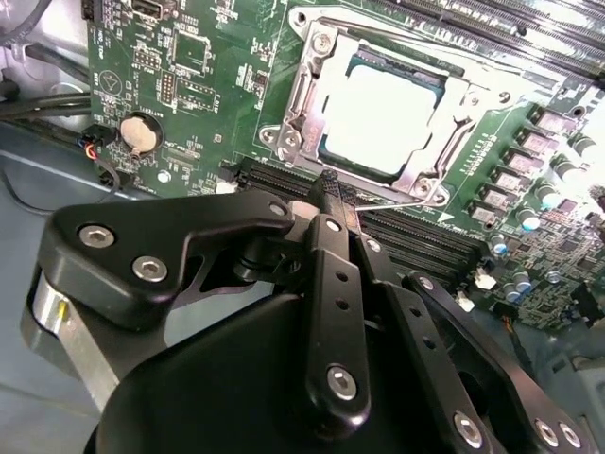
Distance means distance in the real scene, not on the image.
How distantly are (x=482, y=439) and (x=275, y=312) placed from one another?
4.5 centimetres

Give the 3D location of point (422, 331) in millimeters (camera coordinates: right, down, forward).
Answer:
(28, 24, 86)

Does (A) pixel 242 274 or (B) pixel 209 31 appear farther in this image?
(B) pixel 209 31

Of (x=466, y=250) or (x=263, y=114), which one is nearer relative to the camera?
(x=263, y=114)

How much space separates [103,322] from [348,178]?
14.7 centimetres

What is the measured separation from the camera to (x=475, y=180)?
0.185 meters

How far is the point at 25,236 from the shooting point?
18.0 cm

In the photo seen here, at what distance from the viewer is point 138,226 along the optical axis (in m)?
0.079

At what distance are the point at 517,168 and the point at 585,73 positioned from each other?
44 mm

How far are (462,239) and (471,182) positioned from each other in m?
0.035

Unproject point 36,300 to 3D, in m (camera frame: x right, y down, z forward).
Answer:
(-0.052, 0.015, 0.073)

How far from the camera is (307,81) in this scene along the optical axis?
16.6 centimetres

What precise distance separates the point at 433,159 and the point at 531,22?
0.210 ft

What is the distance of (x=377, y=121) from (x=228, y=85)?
0.240 ft

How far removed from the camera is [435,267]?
0.218 m

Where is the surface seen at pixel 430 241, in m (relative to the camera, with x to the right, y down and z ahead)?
(0.072, 0.009, 0.210)

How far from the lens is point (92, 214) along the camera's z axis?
0.075 meters

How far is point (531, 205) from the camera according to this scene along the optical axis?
18.9cm

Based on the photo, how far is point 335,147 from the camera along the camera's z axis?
180mm

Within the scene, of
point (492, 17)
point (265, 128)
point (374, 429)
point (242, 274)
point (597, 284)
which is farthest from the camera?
point (597, 284)

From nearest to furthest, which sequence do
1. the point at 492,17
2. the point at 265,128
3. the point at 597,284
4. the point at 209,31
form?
the point at 492,17 → the point at 209,31 → the point at 265,128 → the point at 597,284

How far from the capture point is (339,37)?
15.3 centimetres
